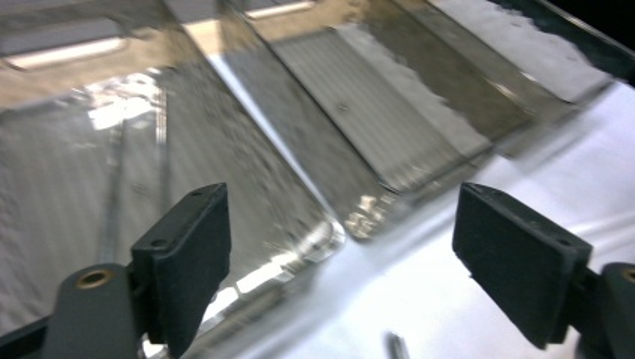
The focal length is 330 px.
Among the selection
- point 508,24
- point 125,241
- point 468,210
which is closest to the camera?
point 468,210

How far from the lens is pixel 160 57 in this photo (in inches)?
12.26

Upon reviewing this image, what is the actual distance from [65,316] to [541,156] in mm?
395

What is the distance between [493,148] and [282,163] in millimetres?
147

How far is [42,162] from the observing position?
0.243 meters

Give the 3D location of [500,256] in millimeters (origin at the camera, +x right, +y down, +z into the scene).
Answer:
(46, 19, 81)

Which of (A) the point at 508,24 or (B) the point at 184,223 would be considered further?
(A) the point at 508,24

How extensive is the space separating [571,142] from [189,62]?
398 mm

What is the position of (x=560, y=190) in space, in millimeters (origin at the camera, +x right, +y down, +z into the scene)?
(235, 11, 311)

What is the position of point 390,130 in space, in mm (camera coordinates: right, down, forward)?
(71, -48, 320)

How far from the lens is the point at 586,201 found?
1.013 feet

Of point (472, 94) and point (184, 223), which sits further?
point (472, 94)

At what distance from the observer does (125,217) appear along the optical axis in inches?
9.01

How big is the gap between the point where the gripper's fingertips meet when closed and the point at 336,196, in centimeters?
13.0

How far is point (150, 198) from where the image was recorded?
24.0cm

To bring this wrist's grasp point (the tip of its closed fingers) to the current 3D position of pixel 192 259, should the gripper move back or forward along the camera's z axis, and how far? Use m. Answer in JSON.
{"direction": "back", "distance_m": 0.040}

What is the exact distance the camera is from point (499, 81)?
0.979 ft

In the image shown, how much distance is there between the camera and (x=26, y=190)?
22.9 centimetres

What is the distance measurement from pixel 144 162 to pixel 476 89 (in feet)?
0.923

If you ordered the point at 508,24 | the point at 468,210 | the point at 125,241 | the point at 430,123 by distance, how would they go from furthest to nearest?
the point at 508,24 → the point at 430,123 → the point at 125,241 → the point at 468,210

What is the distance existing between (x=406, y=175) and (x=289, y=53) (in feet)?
0.636

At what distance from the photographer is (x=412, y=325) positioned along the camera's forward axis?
21.9 cm

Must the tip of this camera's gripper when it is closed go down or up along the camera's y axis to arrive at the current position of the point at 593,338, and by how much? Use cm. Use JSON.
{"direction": "down", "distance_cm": 2.2}

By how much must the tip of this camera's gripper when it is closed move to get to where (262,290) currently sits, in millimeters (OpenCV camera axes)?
(-34, 42, 31)

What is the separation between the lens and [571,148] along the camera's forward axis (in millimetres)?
349

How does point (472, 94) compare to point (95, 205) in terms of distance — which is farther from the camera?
point (472, 94)
